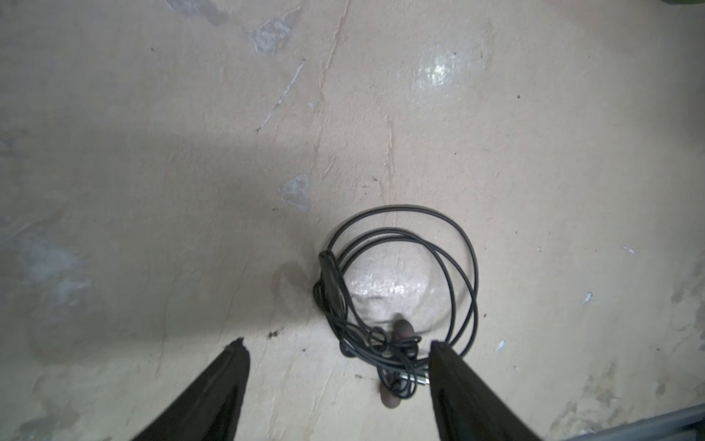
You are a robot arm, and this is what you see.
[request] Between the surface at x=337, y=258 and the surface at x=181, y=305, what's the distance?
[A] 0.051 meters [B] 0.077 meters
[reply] B
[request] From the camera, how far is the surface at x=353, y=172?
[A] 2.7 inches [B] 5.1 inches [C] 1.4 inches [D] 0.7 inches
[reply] B
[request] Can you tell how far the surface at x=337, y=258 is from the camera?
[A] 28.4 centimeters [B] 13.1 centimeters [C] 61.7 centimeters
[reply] B
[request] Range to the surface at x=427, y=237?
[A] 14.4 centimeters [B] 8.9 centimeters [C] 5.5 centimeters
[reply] A
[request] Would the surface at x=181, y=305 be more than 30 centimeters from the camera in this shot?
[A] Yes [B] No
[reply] B
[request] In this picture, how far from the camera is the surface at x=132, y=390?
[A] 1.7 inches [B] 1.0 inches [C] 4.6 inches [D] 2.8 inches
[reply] C
